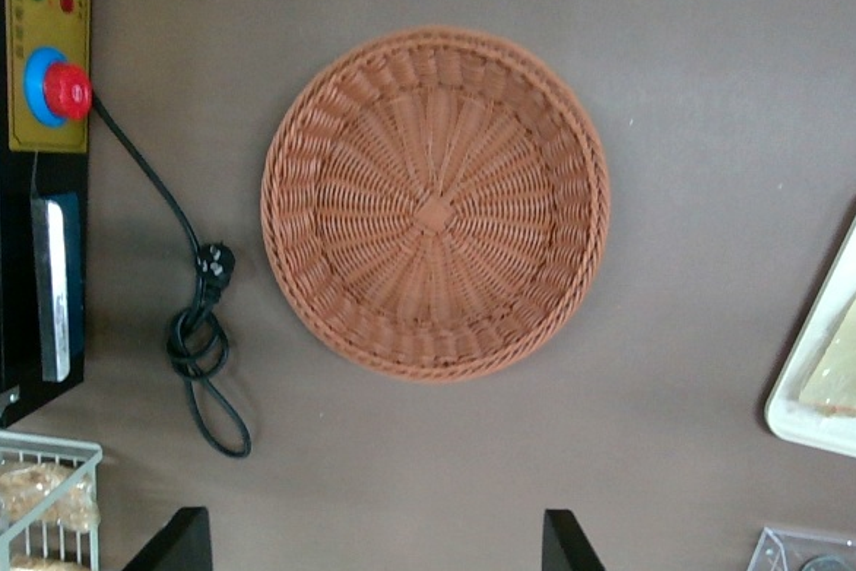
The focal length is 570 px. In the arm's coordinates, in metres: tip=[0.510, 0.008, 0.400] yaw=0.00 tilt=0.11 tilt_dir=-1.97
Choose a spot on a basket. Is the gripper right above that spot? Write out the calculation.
Basket: at (434, 205)
Spot straight below the gripper: (425, 282)
Gap right in the picture ≈ 0.008 m
Gap up in the picture ≈ 0.071 m
Picture right, in the arm's axes = (cos(yaw), sin(yaw)) = (cos(0.00), sin(0.00)) = (1.000, 0.000)
Picture up, in the arm's axes = (-sin(yaw), cos(yaw)) = (0.000, 1.000)
Move = gap right × picture right + gap up × picture up = 0.008 × (1.000, 0.000) + 0.071 × (0.000, 1.000) = (0.008, 0.071) m
Target = tip + move = (0.510, 0.008) + (0.008, 0.071) = (0.518, 0.079) m
Distance to move = √(0.008² + 0.071²) = 0.071 m
Lined up (within 0.02 m)? 0.071 ≥ 0.02, so no
